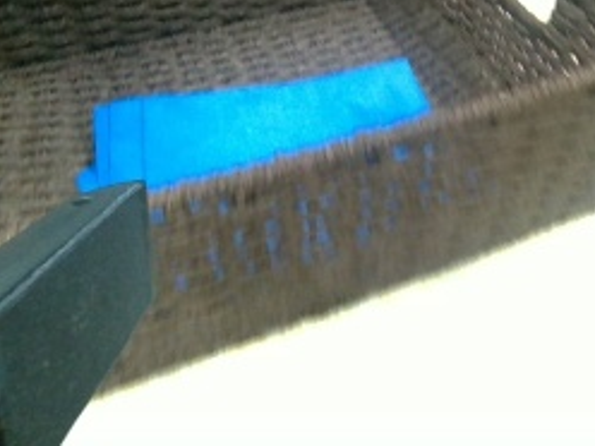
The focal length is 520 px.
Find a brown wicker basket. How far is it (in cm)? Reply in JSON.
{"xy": [562, 97], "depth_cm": 21.1}
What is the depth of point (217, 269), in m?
0.205
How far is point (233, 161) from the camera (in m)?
0.311
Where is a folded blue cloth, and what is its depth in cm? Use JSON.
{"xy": [257, 125], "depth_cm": 33.3}
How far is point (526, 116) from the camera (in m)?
0.213
